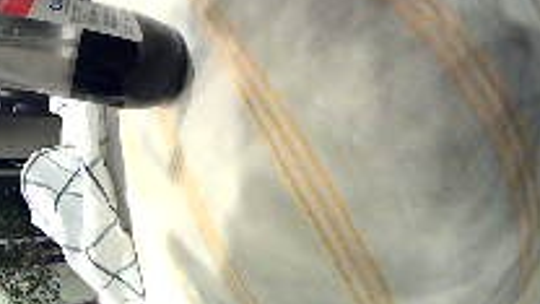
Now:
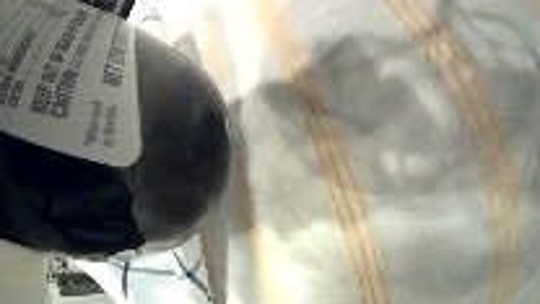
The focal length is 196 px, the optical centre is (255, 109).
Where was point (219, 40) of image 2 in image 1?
hidden
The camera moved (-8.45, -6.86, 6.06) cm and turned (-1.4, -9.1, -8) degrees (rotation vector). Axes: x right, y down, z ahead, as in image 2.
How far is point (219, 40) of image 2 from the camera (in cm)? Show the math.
Match in image 1: hidden, so can't triangulate
Estimated depth: about 16.0 cm
